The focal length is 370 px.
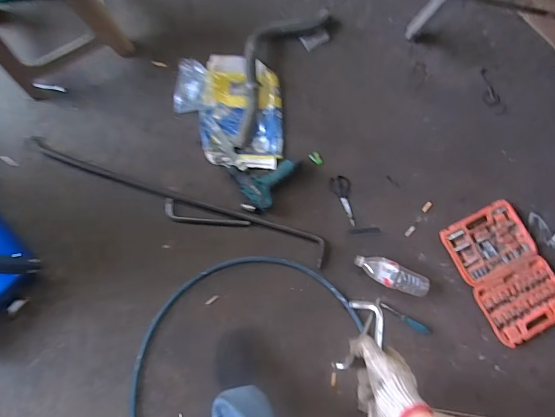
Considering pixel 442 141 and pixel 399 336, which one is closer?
pixel 399 336

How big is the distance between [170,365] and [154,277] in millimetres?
255

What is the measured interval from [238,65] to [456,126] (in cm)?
72.2

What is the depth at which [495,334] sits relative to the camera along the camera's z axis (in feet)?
3.620

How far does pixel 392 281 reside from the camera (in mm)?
1084

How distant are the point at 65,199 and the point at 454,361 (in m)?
1.234

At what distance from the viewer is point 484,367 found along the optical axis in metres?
1.092

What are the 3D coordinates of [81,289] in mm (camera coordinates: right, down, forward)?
(-565, 232, 1081)

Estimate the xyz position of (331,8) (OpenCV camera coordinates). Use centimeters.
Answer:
(17.5, -65.5, 122.8)

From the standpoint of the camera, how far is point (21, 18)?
124.6 cm

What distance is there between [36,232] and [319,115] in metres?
0.911

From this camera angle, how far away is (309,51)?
1212mm

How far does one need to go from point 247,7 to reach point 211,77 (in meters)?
0.298

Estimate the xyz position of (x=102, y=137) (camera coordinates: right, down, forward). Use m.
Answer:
(-0.558, -0.226, 1.196)

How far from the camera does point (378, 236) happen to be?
1146 mm

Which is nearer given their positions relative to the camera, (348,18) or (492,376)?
(492,376)

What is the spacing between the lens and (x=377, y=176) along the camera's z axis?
1182mm

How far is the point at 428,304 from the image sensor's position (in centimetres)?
111.4

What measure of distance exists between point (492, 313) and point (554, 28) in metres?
0.920

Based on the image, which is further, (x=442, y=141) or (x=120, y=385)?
(x=442, y=141)

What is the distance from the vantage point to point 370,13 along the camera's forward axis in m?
1.226
